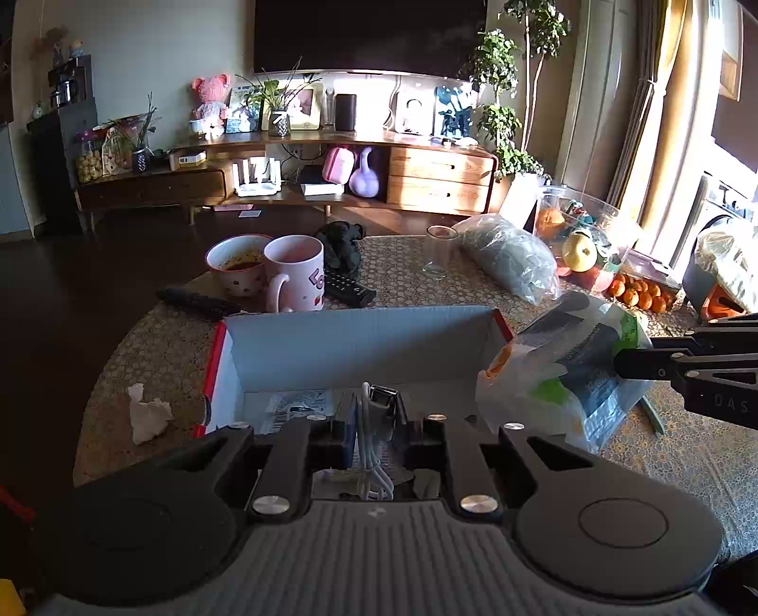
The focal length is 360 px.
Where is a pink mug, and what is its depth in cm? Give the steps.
Pixel: (296, 273)
Edge pixels: (267, 274), (324, 272)
Apparent span = sqrt((324 - 267)**2 + (274 - 272)**2) = 57 px
Real span ~ 7.7 cm
Depth = focal length * real span / apparent span = 360 * 7.7 / 57 = 48.6 cm
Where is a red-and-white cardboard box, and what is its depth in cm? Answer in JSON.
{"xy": [360, 346], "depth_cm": 36.7}
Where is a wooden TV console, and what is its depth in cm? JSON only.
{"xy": [441, 178], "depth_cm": 163.4}
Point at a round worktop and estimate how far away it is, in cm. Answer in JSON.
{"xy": [417, 280], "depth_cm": 59.6}
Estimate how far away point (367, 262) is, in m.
0.632
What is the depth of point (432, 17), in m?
1.301
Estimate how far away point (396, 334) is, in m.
0.363
